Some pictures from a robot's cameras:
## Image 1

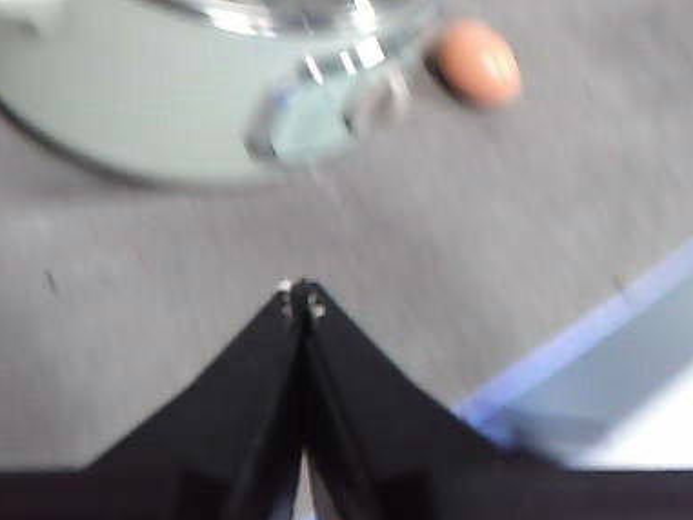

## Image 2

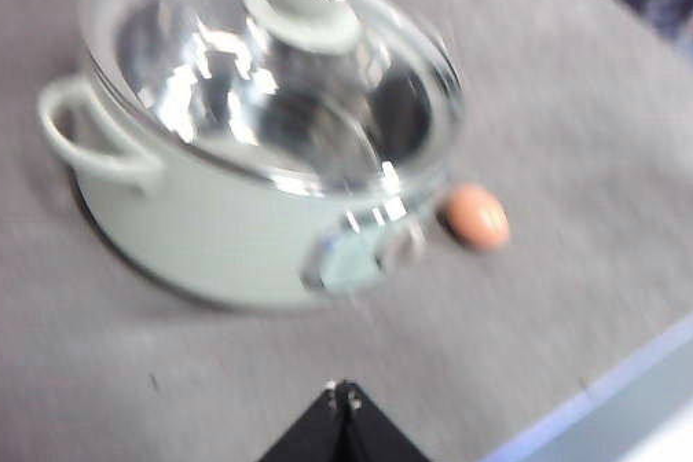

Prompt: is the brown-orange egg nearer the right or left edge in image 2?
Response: Right.

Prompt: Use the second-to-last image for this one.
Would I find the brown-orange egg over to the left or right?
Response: Right.

